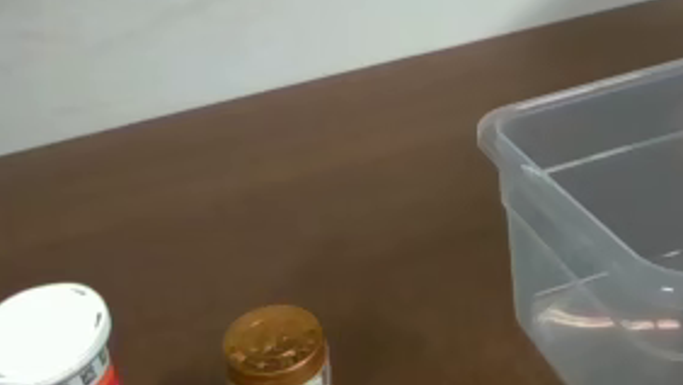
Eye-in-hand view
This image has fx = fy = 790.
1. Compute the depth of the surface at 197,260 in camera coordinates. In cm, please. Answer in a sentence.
Seen from the camera, the surface at 197,260 lies at a depth of 43.8 cm.
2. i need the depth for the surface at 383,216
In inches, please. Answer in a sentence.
The z-distance from the camera to the surface at 383,216 is 17.9 in.
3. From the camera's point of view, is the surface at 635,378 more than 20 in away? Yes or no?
No
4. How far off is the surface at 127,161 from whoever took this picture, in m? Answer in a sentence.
From where the picture was taken, the surface at 127,161 is about 0.555 m away.
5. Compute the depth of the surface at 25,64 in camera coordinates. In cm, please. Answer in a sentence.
From where the picture was taken, the surface at 25,64 is about 57.0 cm away.
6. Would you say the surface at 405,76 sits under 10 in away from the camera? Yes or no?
No
